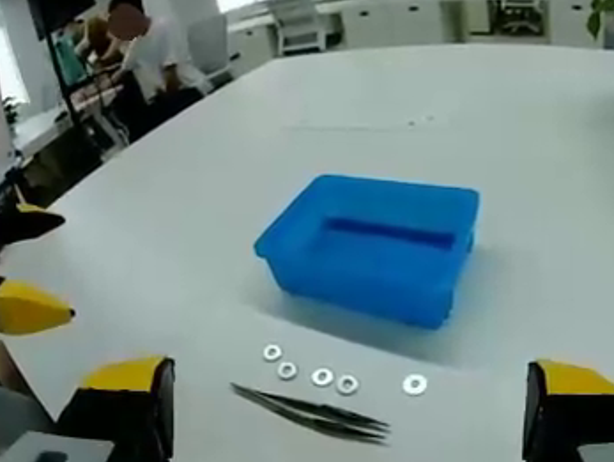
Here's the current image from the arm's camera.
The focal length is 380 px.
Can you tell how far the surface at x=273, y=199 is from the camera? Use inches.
18.5
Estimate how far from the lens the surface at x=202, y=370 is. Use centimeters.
29.1
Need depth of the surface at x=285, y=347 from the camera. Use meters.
0.292
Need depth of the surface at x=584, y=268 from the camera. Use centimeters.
25.7
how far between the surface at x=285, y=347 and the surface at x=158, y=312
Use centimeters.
15.1
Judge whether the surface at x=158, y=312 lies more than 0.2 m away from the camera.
Yes
